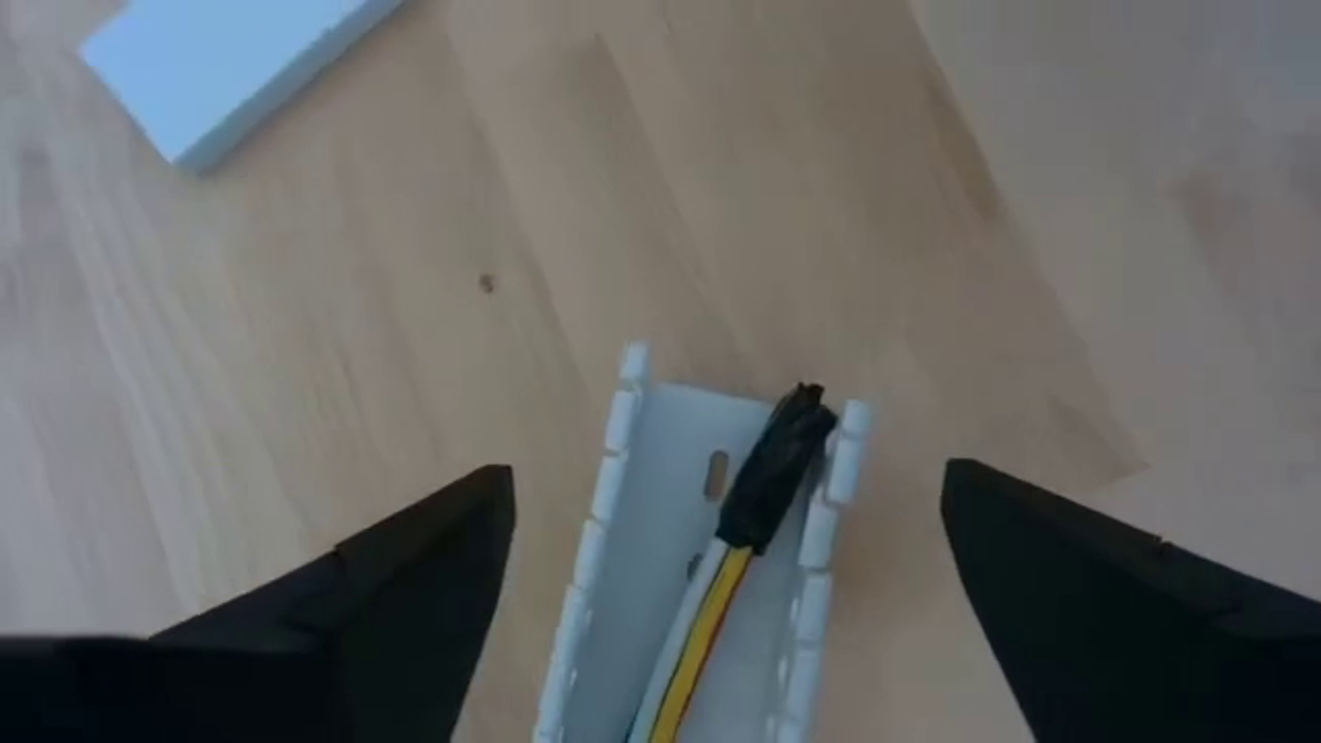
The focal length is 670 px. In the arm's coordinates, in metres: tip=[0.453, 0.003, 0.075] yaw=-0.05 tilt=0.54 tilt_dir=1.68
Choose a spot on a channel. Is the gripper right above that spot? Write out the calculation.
Channel: at (642, 514)
Spot straight below the gripper: (729, 496)
Error right in the image ≈ -0.023 m
Error up in the image ≈ -0.005 m
Image right, in the arm's axes = (cos(yaw), sin(yaw)) = (cos(-0.05), sin(-0.05)) = (0.999, -0.050)
Image up, in the arm's axes = (-sin(yaw), cos(yaw)) = (0.050, 0.999)
Move = error right × image right + error up × image up = -0.023 × (0.999, -0.050) + (-0.005) × (0.050, 0.999) = (-0.023, -0.004) m
Target = tip + move = (0.453, 0.003) + (-0.023, -0.004) = (0.430, -0.001) m
Length of the move = √((-0.023)² + (-0.004)²) = 0.023 m
Lined up (within 0.02 m)? 0.023 ≥ 0.02, so no
